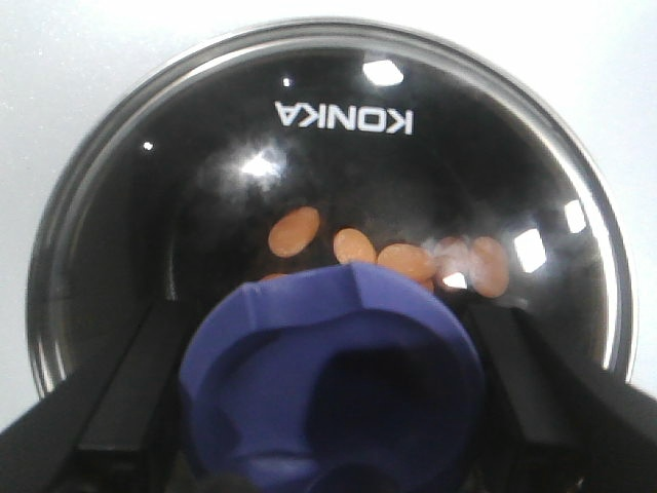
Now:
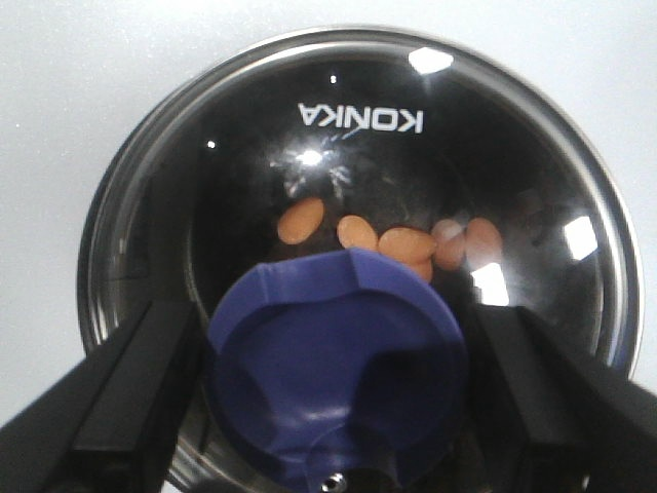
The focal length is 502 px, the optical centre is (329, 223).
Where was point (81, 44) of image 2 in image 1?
[40, 37]
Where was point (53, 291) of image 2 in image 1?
[8, 307]
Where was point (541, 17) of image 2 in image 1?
[537, 15]
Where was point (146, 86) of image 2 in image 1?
[112, 83]
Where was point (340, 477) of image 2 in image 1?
out of view
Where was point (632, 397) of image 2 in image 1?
on the gripper
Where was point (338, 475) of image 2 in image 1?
out of view
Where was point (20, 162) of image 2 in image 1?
out of view
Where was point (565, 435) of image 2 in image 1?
on the gripper
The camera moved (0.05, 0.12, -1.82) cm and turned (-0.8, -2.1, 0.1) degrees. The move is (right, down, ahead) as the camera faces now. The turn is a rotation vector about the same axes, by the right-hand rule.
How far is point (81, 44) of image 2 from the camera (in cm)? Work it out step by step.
Same point in image 1: (40, 37)
Lens distortion: small
With the camera's turn undone = (40, 37) rotated by (0.8, 2.1, -0.1) degrees = (62, 33)
Parallax in x = 62 - 81 = -19 px
Pixels from centre = 62 - 329 = -267 px
Depth = (focal length * move right - pixels from centre * move ahead) / parallax = (502 * 0.05 - (-267) * (-1.82)) / (-19) = (25.1 - 485.94) / (-19) = -460.84 / (-19) = 24.3 cm
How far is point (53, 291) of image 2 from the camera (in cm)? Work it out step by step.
Same point in image 1: (8, 307)
Lens distortion: small
With the camera's turn undone = (8, 307) rotated by (0.8, 2.1, -0.1) degrees = (34, 299)
Parallax in x = 34 - 53 = -19 px
Pixels from centre = 34 - 329 = -295 px
Depth = (focal length * move right - pixels from centre * move ahead) / parallax = (502 * 0.05 - (-295) * (-1.82)) / (-19) = (25.1 - 536.9) / (-19) = -511.8 / (-19) = 26.9 cm
